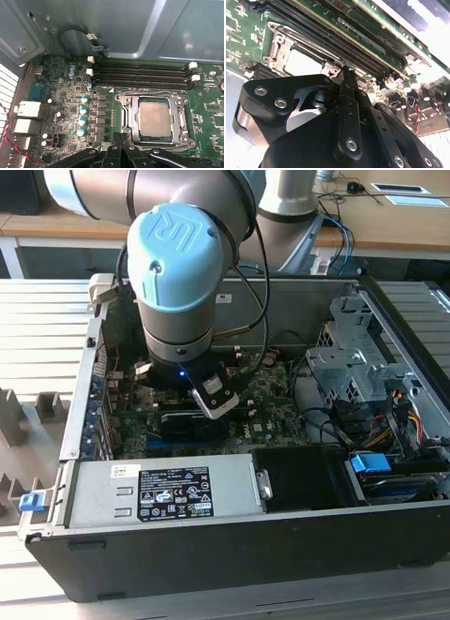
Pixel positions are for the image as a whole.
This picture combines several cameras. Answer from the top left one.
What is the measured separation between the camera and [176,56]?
0.21 metres

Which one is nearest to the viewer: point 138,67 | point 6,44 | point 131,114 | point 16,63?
point 6,44

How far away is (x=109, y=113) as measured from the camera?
0.18 meters

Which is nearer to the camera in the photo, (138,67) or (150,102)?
(150,102)

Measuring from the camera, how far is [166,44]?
7.22 inches

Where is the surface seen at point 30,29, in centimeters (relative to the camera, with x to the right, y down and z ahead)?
(-7.7, -5.3, 13.1)

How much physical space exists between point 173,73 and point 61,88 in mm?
165

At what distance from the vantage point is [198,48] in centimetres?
18.9

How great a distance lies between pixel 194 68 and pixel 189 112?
0.06 metres

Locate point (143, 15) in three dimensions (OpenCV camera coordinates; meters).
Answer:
(0.035, -0.074, 0.148)

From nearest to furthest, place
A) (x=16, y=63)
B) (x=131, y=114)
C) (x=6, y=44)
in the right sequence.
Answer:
1. (x=6, y=44)
2. (x=16, y=63)
3. (x=131, y=114)

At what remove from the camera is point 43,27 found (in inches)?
5.91

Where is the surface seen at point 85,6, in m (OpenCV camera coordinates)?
(-0.026, -0.080, 0.140)

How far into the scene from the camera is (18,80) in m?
0.16

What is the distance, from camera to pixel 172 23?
0.498ft

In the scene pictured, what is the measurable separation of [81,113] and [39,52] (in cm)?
8.7

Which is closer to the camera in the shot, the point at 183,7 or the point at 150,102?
the point at 183,7

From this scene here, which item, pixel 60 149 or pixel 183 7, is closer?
pixel 183 7

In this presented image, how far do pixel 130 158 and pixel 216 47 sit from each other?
0.19m

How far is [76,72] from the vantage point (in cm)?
20.4

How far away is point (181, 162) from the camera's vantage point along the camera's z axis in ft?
0.31

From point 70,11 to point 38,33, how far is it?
1.62 inches

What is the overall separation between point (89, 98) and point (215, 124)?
0.567 ft
